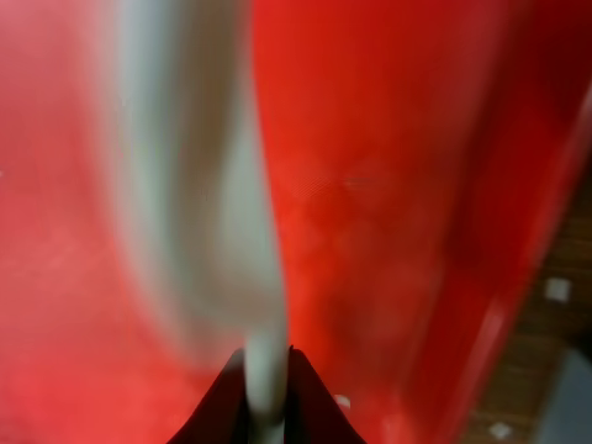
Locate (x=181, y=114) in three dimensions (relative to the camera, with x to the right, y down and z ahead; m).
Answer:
(-0.029, -0.028, 0.101)

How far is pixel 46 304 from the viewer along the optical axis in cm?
13.0

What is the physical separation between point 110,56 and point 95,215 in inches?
1.78

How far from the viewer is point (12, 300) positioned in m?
0.13

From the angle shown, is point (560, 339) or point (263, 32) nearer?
point (263, 32)

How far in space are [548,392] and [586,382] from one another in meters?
0.01

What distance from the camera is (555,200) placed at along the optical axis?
0.337 feet

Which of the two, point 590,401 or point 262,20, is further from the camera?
point 590,401

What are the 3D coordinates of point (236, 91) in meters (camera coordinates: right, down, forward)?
(-0.015, -0.032, 0.098)

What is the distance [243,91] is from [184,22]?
2.1 cm

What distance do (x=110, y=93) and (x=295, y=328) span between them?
86 millimetres

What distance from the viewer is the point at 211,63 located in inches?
3.76

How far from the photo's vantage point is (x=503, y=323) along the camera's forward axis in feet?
0.38

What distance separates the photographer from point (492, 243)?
0.351 ft

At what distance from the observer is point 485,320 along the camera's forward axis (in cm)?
11.6

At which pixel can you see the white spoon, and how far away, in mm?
(200,185), 110 mm

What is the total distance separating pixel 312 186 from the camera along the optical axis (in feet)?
0.35
